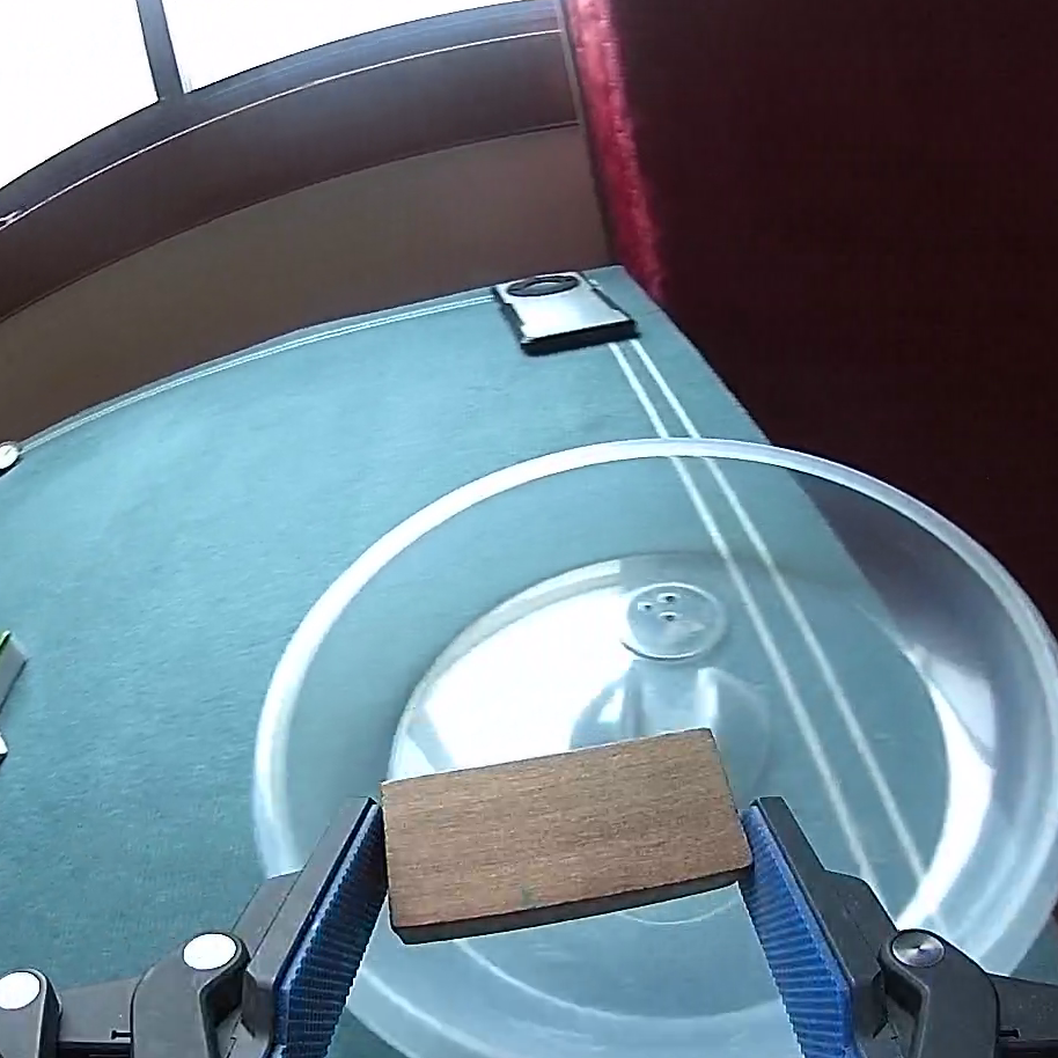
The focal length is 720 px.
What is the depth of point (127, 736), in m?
0.236
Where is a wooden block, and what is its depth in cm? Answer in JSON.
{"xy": [637, 820], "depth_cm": 11.5}
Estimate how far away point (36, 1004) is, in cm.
5.8
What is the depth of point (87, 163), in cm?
59.3
